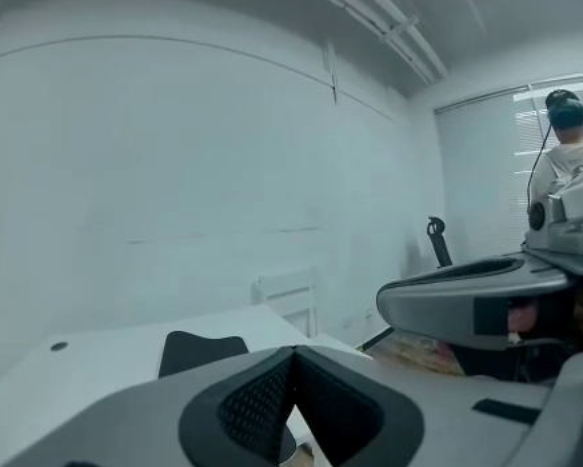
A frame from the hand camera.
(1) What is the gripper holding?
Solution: Nothing, it's empty.
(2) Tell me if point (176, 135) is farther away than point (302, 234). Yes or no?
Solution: no
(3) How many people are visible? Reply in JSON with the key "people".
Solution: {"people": 1}
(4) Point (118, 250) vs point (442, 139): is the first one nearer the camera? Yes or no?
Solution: yes
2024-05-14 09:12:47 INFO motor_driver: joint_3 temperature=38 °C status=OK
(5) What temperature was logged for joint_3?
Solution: The logged temperature for joint_3 was 38 °C.
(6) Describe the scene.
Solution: A wide-angle view of a room with pale walls, with a dark two-fingered gripper at the bottom of the frame. A white table with a dark chair beside it is on the left. On the right, a person wearing dark headgear is next to a grey and white machine, in front of a window with blinds.
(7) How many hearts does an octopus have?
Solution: Three hearts
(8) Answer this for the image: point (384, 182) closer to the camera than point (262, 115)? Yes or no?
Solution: no
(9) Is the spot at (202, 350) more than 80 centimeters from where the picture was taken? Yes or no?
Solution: no
